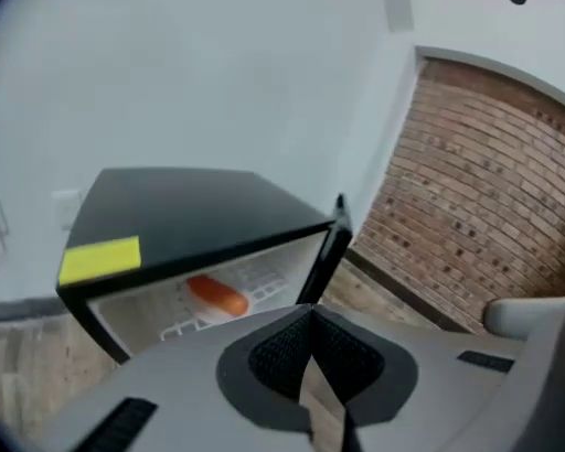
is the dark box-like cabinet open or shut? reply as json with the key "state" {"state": "open"}
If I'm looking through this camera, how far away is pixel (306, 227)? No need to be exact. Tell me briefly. It's about 0.28 m away.
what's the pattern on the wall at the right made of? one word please bricks
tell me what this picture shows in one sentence a gripper's view of a small dark-topped cabinet or fridge with a yellow note stuck on it and an orange object inside, on a wood-look floor near a white wall and a brick wall.
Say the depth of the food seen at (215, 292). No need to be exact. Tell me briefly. I'd say 0.34 m.
